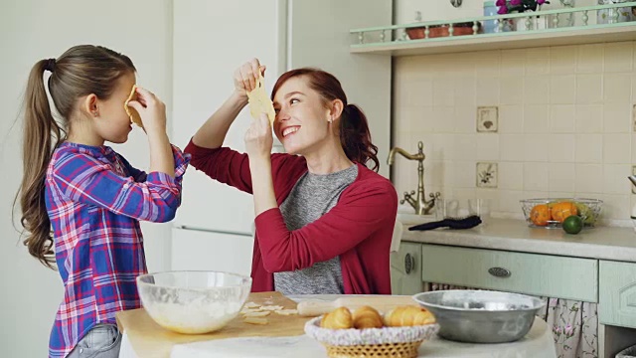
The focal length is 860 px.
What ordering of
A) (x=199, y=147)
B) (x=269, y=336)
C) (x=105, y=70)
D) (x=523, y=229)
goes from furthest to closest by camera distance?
1. (x=523, y=229)
2. (x=199, y=147)
3. (x=105, y=70)
4. (x=269, y=336)

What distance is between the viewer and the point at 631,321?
2.61 m

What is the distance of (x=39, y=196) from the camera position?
6.38ft

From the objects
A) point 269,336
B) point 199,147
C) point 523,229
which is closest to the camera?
point 269,336

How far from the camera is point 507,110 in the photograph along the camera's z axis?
3.38 metres

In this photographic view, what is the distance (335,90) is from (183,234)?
4.80 ft

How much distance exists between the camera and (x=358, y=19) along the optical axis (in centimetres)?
345

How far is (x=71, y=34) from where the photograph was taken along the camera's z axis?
3.30m

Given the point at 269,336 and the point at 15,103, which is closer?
the point at 269,336

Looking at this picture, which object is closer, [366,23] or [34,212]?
[34,212]

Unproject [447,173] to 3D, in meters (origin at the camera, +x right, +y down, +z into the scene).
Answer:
(0.54, -0.02, 3.55)

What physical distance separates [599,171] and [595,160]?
0.14 feet

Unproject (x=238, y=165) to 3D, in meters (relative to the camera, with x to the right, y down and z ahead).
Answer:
(-0.22, -0.04, 2.43)

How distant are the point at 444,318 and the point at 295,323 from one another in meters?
0.32

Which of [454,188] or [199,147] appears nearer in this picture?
[199,147]

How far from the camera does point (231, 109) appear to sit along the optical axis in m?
2.34

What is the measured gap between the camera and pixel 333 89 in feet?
7.36

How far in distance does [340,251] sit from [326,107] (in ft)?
1.37

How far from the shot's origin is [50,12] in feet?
10.6

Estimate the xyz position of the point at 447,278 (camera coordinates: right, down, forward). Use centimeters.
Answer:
(45, 34, 297)

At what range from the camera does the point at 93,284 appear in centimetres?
185

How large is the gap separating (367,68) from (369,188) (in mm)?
1482

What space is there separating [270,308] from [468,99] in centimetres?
196
